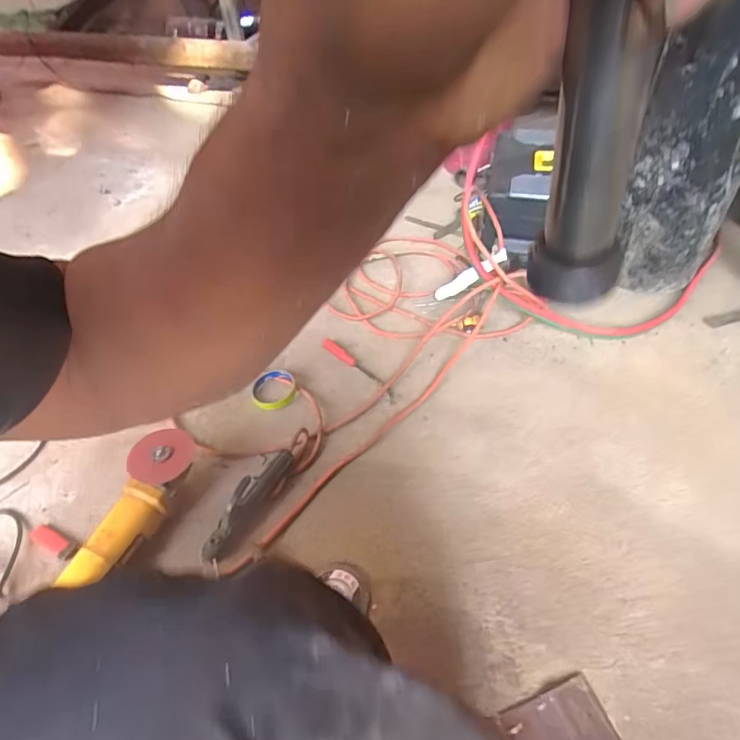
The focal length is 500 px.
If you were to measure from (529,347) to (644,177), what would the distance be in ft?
1.369

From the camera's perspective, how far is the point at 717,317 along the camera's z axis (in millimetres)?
1089

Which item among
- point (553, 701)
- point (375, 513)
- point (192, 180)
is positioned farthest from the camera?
point (375, 513)

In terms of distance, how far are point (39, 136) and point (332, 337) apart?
158.8 centimetres

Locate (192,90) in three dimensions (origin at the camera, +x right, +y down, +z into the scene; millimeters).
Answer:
(-787, -1238, 2196)

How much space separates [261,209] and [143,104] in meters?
2.606

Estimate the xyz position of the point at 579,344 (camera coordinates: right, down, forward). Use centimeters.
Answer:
(43.8, -5.4, 103.9)

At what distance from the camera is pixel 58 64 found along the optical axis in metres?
2.173

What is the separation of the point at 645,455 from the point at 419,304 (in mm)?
548

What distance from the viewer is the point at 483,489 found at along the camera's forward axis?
779 mm

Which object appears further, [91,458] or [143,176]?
[143,176]

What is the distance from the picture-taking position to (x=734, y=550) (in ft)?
2.294

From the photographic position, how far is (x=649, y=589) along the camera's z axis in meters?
0.666

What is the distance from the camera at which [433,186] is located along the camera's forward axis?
1.444 meters

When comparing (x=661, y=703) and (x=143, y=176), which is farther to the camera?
(x=143, y=176)

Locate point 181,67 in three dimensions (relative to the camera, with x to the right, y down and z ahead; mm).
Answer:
(-764, -1226, 2013)

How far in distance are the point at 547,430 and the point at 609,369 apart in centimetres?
22.4

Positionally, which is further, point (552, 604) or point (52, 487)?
point (52, 487)

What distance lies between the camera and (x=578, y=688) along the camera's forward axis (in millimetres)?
578

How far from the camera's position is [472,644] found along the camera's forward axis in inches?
24.52

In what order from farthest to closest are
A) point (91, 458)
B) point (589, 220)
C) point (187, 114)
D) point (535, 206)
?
point (187, 114) > point (535, 206) > point (91, 458) > point (589, 220)

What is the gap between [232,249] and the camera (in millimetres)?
178

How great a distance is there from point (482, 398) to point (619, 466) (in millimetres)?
252
